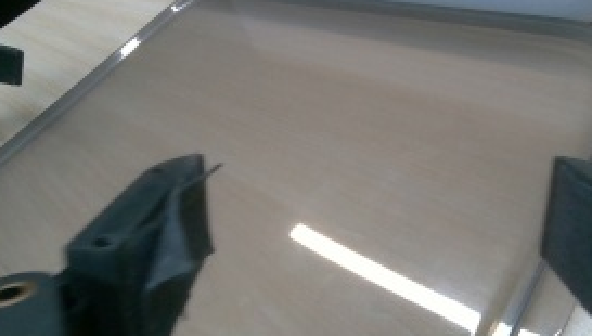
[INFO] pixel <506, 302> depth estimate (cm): 14.6
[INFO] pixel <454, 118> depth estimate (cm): 19.9
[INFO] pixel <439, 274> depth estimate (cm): 16.0
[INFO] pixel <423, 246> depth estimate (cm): 16.8
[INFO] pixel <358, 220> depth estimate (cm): 18.6
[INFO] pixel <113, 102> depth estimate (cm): 30.9
